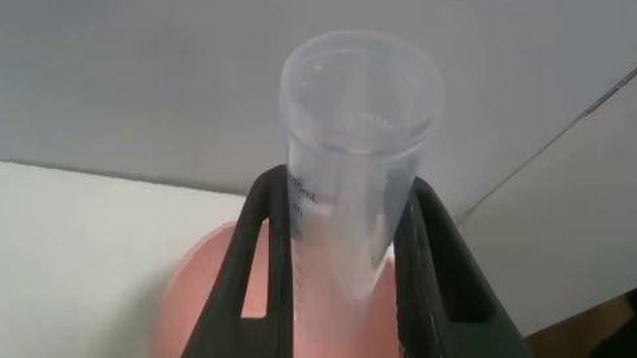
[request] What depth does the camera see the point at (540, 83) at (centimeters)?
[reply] 27.6 cm
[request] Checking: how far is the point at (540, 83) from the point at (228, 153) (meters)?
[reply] 0.206 m
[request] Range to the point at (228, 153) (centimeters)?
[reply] 29.6 cm
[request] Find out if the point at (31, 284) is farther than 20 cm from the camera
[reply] yes
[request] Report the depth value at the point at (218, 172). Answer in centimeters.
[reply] 31.0 cm
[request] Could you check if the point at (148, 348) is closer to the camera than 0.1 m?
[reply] no
